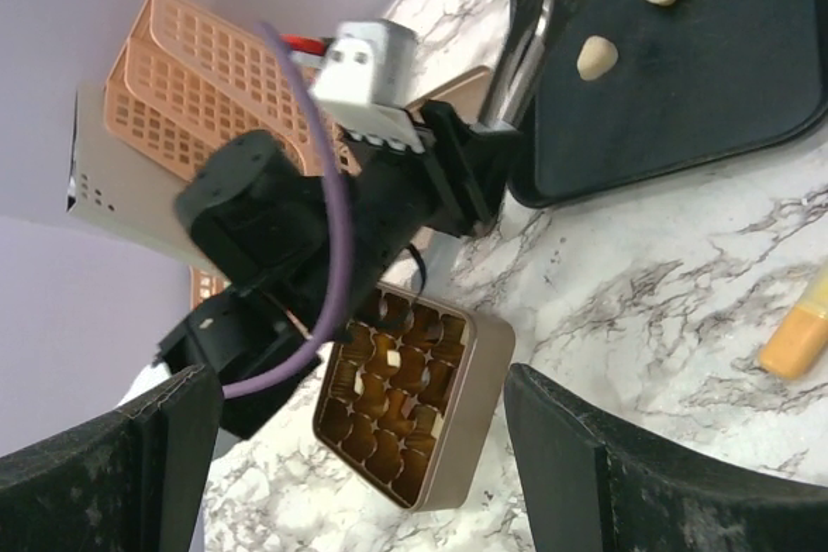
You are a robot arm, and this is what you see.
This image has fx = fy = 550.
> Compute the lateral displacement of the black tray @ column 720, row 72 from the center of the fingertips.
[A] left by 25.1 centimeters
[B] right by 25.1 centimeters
[B] right by 25.1 centimeters
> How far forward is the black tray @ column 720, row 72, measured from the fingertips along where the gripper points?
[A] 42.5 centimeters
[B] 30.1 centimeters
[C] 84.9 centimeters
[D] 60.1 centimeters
[B] 30.1 centimeters
